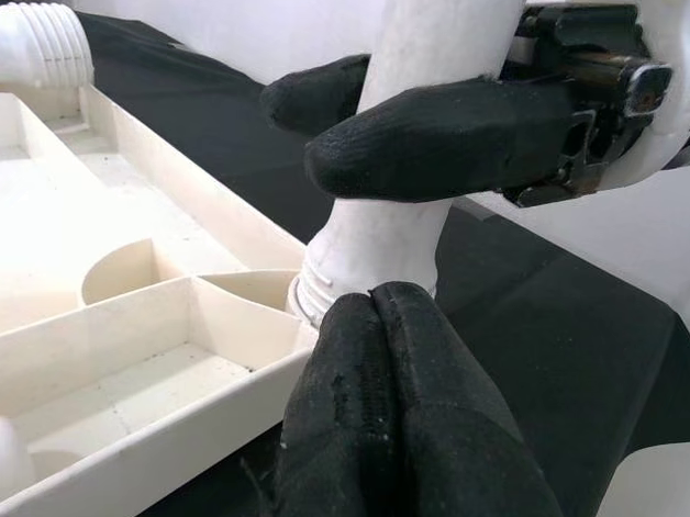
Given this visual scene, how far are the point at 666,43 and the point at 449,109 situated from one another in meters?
0.065

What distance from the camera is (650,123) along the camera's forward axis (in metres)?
0.111

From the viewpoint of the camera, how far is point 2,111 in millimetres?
275

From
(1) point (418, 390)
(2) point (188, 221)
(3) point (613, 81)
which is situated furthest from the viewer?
(2) point (188, 221)

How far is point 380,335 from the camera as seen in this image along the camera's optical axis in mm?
75

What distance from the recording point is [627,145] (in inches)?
4.50

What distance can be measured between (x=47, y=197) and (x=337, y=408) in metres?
0.256

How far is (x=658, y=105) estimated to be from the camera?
0.344 ft

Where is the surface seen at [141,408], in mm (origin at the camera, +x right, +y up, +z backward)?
(-69, -51, -151)

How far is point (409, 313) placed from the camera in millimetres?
79

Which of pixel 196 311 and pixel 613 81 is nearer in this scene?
pixel 613 81

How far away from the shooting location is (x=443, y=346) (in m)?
0.069

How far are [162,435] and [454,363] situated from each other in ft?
0.282

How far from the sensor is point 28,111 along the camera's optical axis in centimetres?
26.5

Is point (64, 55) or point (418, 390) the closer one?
point (418, 390)

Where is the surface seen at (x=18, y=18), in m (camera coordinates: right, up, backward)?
(-0.191, 0.141, -0.262)

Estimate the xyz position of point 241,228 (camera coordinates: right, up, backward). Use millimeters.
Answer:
(-51, 14, -219)

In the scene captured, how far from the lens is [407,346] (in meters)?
0.069

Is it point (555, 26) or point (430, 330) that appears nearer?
point (430, 330)

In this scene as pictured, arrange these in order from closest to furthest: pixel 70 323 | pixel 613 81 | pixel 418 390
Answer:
pixel 418 390 → pixel 613 81 → pixel 70 323

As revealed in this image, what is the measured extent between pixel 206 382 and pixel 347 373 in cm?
11.8

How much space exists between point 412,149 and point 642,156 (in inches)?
2.92

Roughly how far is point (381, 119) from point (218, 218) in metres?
0.164
